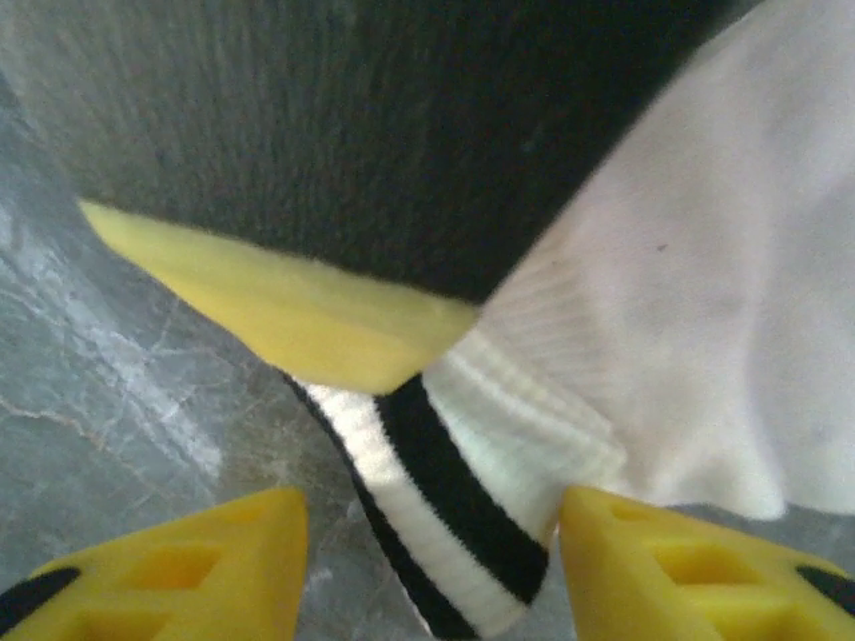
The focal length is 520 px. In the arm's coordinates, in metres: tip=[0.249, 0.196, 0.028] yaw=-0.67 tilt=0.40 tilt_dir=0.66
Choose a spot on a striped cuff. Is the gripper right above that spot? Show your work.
Striped cuff: at (461, 513)
Where the gripper would land: (435, 512)
Offset right in the image ≈ 0.003 m
Offset up in the image ≈ 0.006 m
Image right, in the arm's axes = (cos(yaw), sin(yaw)) = (cos(-0.67), sin(-0.67)) = (0.784, -0.621)
Image up, in the arm's axes = (-sin(yaw), cos(yaw)) = (0.621, 0.784)
Move = offset right · image right + offset up · image up = 0.003 · (0.784, -0.621) + 0.006 · (0.621, 0.784) = (0.006, 0.003) m
New position = tip + move = (0.249, 0.196) + (0.006, 0.003) = (0.255, 0.199) m
Length of the move = √(0.006² + 0.003²) = 0.007 m
Lined up (within 0.02 m)? 0.007 < 0.02, so yes
